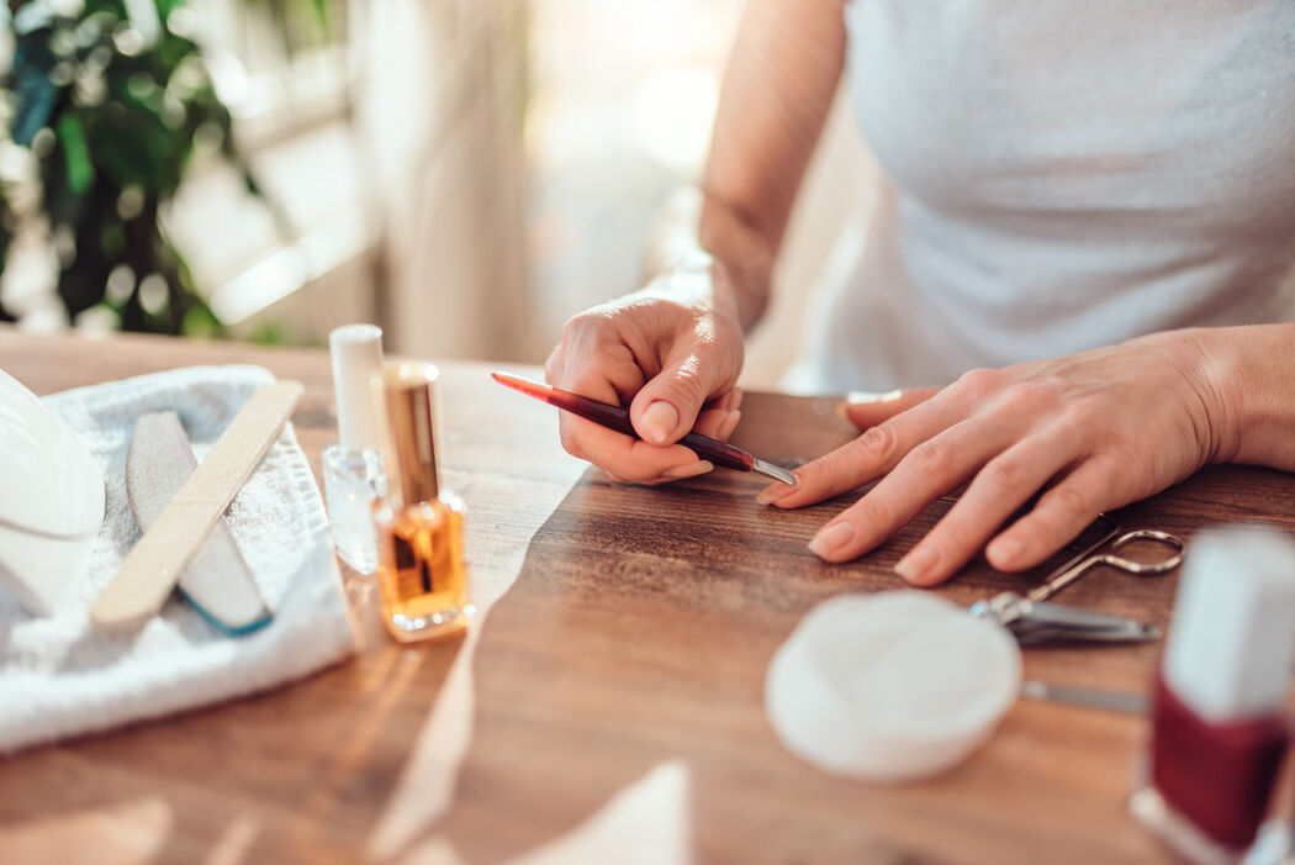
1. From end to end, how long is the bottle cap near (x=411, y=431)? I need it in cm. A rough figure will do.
The maximum extent of the bottle cap near (x=411, y=431) is roughly 4 centimeters.
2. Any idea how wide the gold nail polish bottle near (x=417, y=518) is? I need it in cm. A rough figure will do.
The real width of the gold nail polish bottle near (x=417, y=518) is roughly 3 centimeters.
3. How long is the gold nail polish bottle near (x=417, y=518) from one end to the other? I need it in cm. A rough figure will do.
The length of the gold nail polish bottle near (x=417, y=518) is about 8 centimeters.
